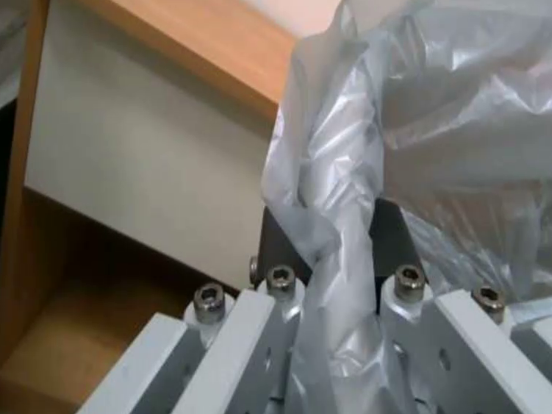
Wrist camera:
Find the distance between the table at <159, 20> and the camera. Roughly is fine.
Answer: 287 mm.
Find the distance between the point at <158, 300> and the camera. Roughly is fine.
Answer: 621 mm.
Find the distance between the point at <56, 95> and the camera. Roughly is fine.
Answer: 309 mm.
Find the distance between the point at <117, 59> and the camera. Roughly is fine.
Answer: 295 mm.
